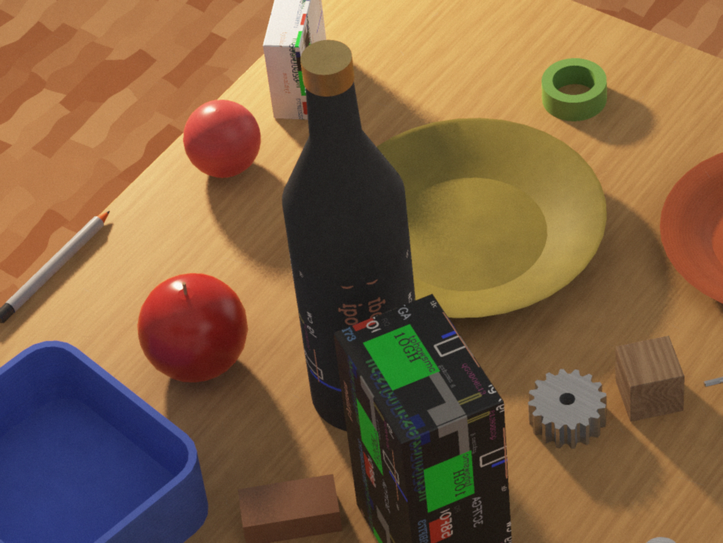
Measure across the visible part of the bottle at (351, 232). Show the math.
Actual size ≈ 7.5 cm
Edge pixels: (287, 242), (407, 224)
Apparent size = √((407 - 287)² + (242 - 224)²) = 121 px
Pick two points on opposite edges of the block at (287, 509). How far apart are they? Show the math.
Actual size ≈ 6.2 cm
Edge pixels: (242, 517), (338, 502)
Apparent size = √((338 - 242)² + (517 - 502)²) = 97 px
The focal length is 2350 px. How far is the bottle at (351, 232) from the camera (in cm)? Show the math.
Distance from the camera = focal length · actual size / apparent size = 2350 · 7.5 / 121 = 145.7 cm
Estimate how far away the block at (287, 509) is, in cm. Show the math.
Distance from the camera = focal length · actual size / apparent size = 2350 · 6.2 / 97 = 150.2 cm
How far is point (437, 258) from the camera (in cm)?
164.9
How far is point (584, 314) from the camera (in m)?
1.61
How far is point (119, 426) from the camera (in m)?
1.56
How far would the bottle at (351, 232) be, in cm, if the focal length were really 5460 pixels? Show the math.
Distance from the camera = focal length · actual size / apparent size = 5460 · 7.5 / 121 = 338.4 cm
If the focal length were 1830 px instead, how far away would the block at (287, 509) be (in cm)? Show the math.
Distance from the camera = focal length · actual size / apparent size = 1830 · 6.2 / 97 = 117.0 cm
